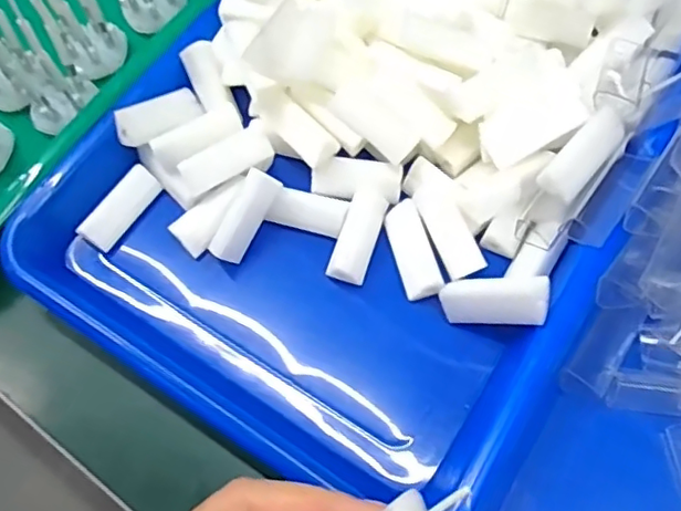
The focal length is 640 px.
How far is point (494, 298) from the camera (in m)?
0.273
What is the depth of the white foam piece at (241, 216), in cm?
31.4
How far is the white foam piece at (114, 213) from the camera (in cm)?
33.1
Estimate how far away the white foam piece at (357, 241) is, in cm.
31.3
